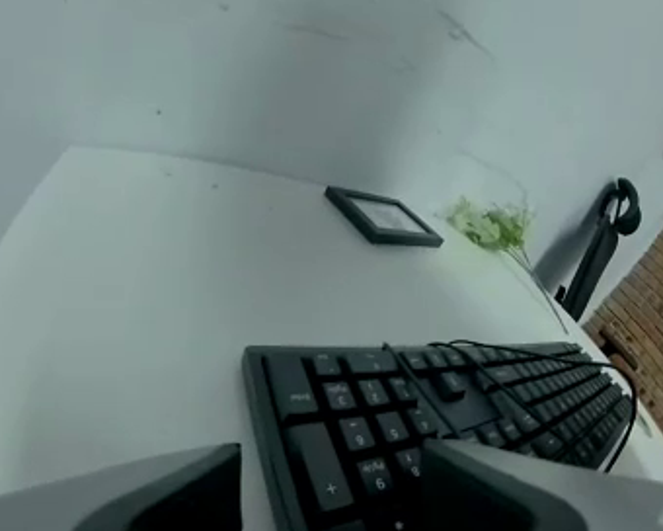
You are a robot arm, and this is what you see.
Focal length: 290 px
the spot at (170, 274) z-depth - 185 mm.
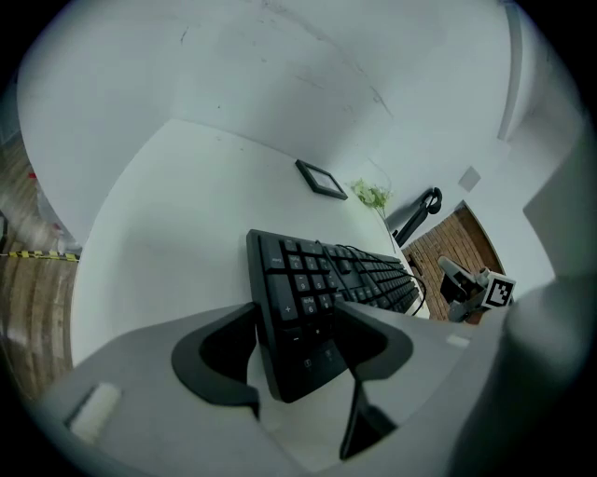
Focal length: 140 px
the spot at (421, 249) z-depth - 1271 mm.
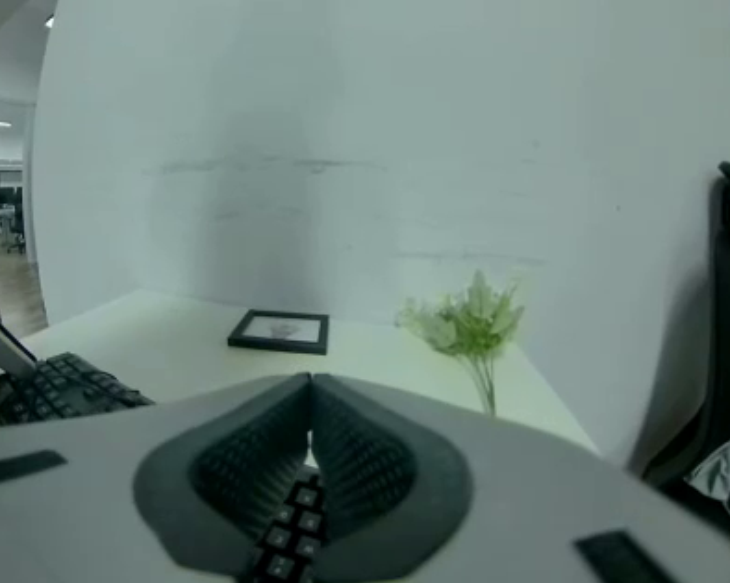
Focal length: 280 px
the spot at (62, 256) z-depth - 549 mm.
